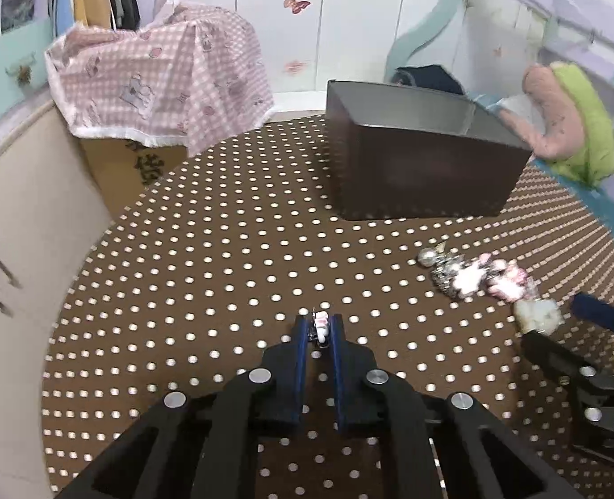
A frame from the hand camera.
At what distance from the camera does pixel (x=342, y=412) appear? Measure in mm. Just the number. 65
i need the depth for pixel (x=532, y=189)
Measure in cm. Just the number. 22.8
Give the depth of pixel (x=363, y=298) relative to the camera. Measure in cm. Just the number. 14.4
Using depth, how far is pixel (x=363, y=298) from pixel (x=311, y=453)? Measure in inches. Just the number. 3.3
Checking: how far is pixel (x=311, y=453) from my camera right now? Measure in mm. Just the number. 93
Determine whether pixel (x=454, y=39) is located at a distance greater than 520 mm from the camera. Yes
